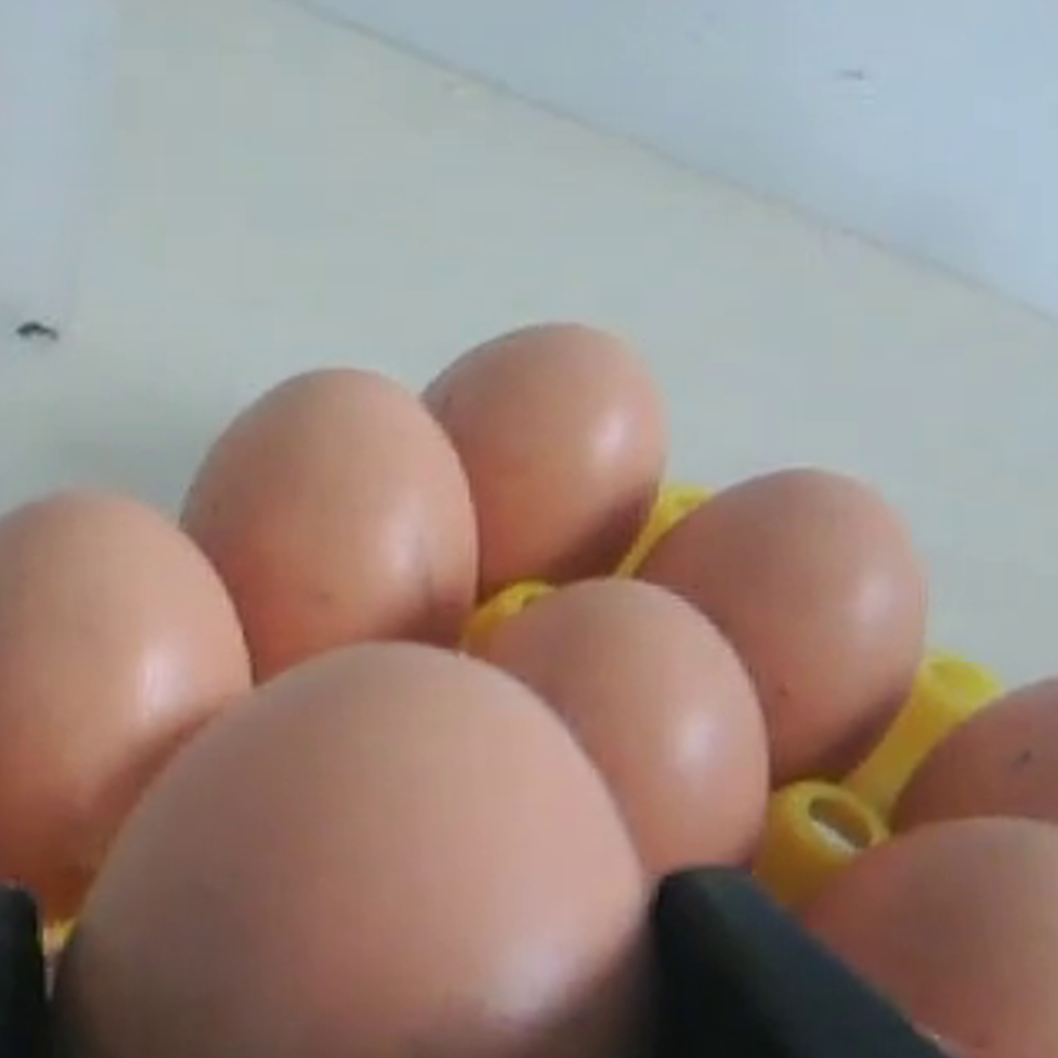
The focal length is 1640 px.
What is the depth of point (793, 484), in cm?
23.3
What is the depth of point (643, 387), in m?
0.248
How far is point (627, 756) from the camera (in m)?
0.185
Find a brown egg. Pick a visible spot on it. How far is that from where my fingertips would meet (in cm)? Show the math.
Where the fingertips would meet: at (342, 1007), depth ≈ 12.0 cm
Brown egg: at (357, 1013), depth ≈ 9.4 cm
Forward = object depth - fingertip depth = 9.4 - 12.0 = -2.6 cm
Right of the fingertips ≈ 0.1 cm
Down from the fingertips ≈ -0.7 cm
Straight-line distance = √(forward² + right² + down²) = √((-2.6)² + 0.1² + (-0.7)²) = 2.7 cm
